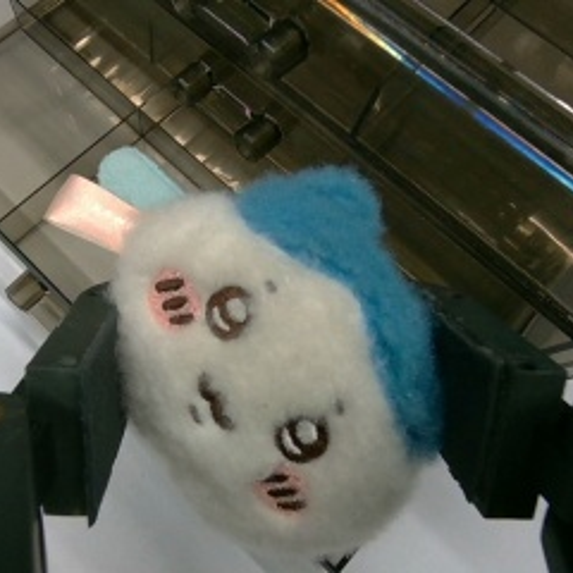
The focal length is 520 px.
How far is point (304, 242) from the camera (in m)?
0.07
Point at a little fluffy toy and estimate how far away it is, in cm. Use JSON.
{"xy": [275, 344], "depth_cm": 6.4}
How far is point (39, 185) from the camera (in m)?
0.19
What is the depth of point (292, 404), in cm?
6.3
